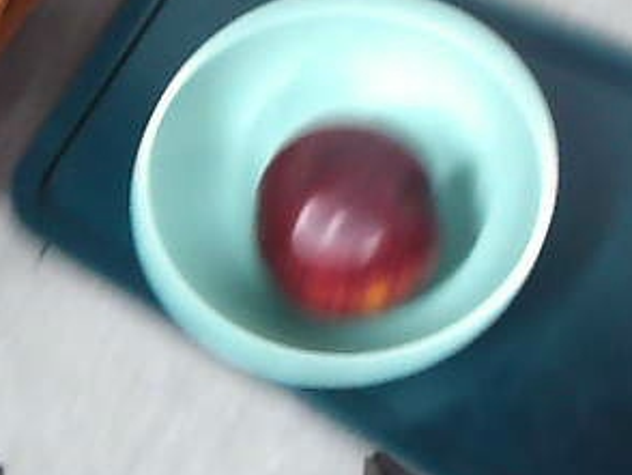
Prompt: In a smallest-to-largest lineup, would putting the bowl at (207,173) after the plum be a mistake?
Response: no

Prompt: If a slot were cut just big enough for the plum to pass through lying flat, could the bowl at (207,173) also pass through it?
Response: no

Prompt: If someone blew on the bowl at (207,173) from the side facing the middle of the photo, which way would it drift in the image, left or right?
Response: left

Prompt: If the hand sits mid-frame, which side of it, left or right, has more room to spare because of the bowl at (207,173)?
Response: right

